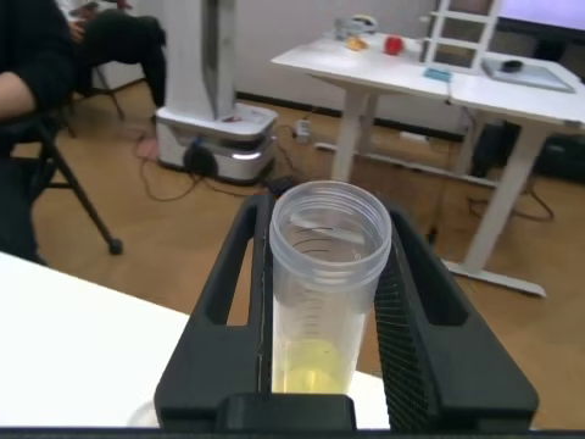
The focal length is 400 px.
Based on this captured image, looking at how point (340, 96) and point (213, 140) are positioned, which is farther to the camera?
point (340, 96)

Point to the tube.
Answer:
(323, 293)

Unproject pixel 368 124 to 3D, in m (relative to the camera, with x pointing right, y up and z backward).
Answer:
(0.462, 0.572, -2.410)

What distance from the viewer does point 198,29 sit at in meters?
1.756

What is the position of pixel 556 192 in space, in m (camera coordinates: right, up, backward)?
(1.600, 0.166, -2.393)

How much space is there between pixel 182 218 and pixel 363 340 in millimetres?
948

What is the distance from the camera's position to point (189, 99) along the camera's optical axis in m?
1.968

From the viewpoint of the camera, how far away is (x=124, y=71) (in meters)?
3.208

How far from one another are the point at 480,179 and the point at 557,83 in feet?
3.079

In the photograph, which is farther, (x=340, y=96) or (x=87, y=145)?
(x=340, y=96)

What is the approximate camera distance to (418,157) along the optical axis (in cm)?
263.5

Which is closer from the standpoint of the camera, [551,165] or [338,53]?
[338,53]

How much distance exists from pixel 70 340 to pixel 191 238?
131.5cm

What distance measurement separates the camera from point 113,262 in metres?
1.471

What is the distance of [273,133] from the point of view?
7.290 feet

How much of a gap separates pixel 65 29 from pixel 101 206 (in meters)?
0.926

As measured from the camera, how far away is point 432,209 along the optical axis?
207.4cm

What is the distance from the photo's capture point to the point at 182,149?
2051 mm
